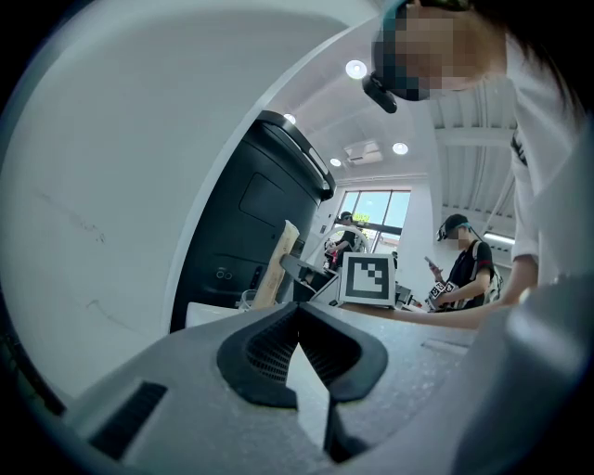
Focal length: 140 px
> Camera-to-point at x=363, y=151 range? Use a full sentence.
The camera's distance to the point at x=363, y=151 comes out to 177.7 inches.
> Depth estimate for the point at x=314, y=134, please. Use a full sentence.
The estimated depth of the point at x=314, y=134 from the camera is 200.7 inches.
> Check whether the distance from the camera to the point at x=317, y=169 exceeds 12 inches.
Yes.
> Where along the depth axis is the point at x=198, y=214, counting from the camera? Use a full sentence.
Relative to the camera, the point at x=198, y=214 sits at a depth of 10.2 inches.
> distance from camera to the point at x=186, y=228? Use a full sentence.
The point at x=186, y=228 is at a depth of 9.7 inches.
> What's the spatial distance between the point at x=187, y=247 and the point at x=314, y=134? Use a full sentence.
The point at x=187, y=247 and the point at x=314, y=134 sit about 254.6 inches from each other.
> Which of the point at x=187, y=247 and the point at x=234, y=216 is at the greater distance from the camera? Use a full sentence.
Depth comparison of the point at x=187, y=247 and the point at x=234, y=216: the farther is the point at x=234, y=216.
